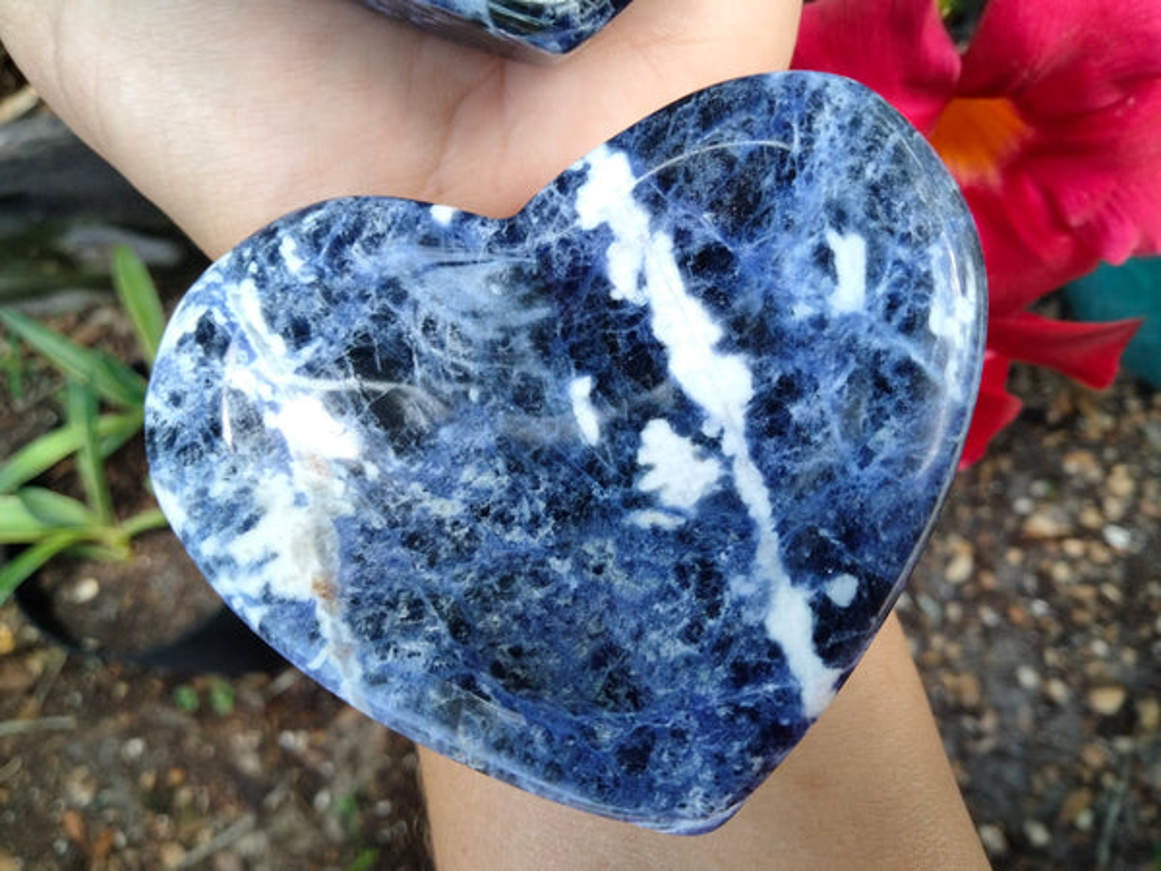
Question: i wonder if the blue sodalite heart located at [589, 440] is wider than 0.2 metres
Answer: no

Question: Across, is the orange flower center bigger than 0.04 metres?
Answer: no

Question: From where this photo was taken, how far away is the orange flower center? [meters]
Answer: ~0.350 metres

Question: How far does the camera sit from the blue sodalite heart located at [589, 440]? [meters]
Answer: ~0.286 metres

